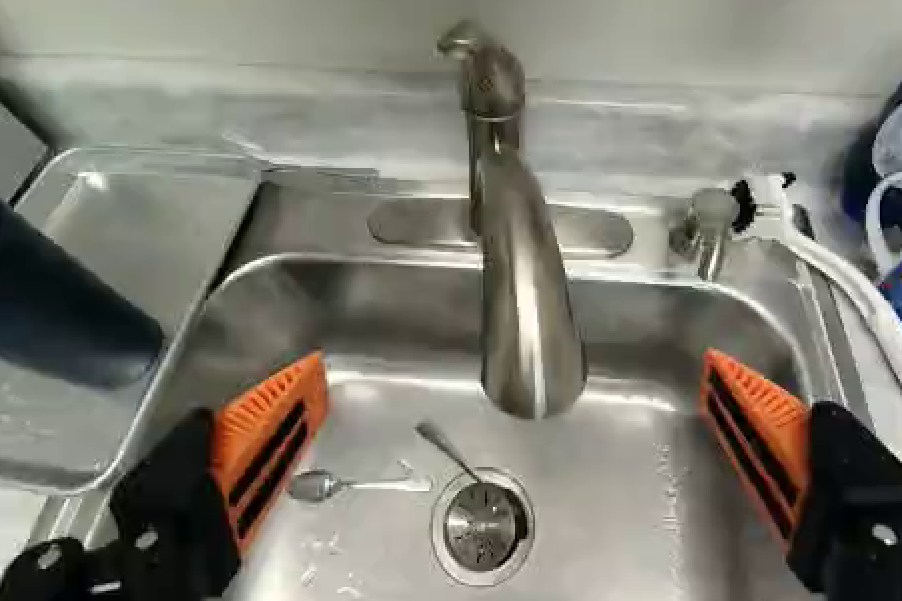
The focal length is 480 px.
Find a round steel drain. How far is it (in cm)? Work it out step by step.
Position in the image: (481, 520)
Endpoints: (432, 528), (531, 528)
Apparent size = 531 - 432 = 99 px
Real size ≈ 10.8 cm
Depth = focal length × real size / apparent size = 480 × 10.8 / 99 = 52.4 cm
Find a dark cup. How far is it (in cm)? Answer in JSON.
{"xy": [24, 324], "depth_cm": 29.4}
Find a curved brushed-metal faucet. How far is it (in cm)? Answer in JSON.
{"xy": [535, 360], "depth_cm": 20.9}
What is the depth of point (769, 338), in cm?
43.3
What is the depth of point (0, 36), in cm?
45.7
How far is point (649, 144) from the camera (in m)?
0.48
